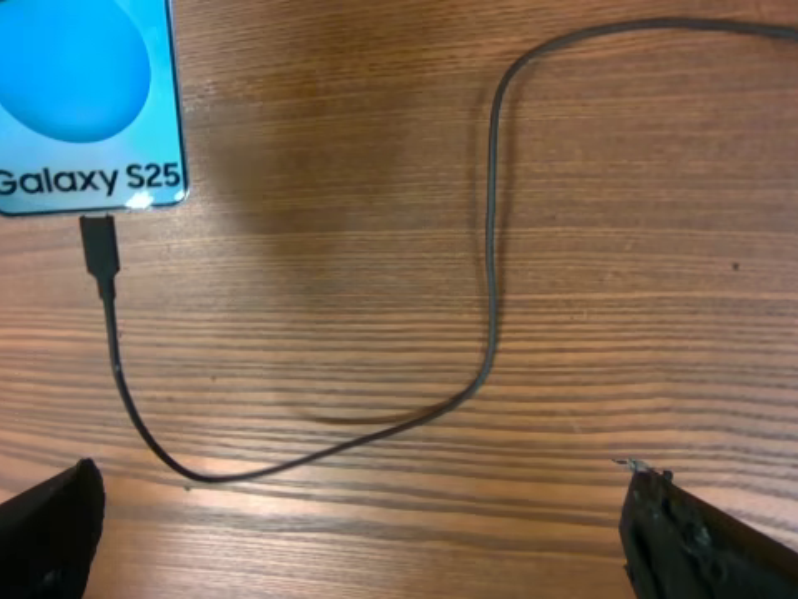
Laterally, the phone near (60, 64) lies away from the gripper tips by 99 millimetres left.
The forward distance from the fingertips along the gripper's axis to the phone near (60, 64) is 117 millimetres.
